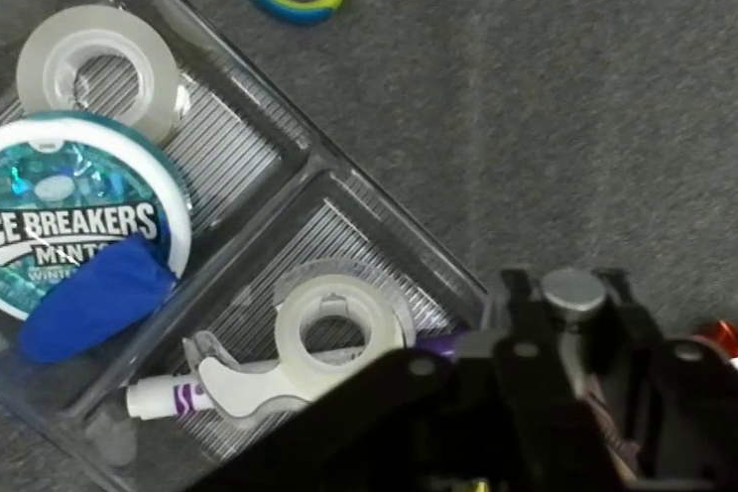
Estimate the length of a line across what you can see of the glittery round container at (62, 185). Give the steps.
Real size ≈ 5.2 cm
Edge pixels: (36, 114), (78, 265)
Size in the image = sqrt((78 - 36)^2 + (265 - 114)^2) = 157 px
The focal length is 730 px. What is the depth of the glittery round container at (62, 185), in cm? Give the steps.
Distance = focal length * real size / size in the image = 730 * 5.2 / 157 = 24.2 cm
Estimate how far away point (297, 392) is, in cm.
25.7
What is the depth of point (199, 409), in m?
0.278
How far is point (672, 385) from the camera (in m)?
0.117
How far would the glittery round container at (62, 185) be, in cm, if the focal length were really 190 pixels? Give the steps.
Distance = focal length * real size / size in the image = 190 * 5.2 / 157 = 6.3 cm
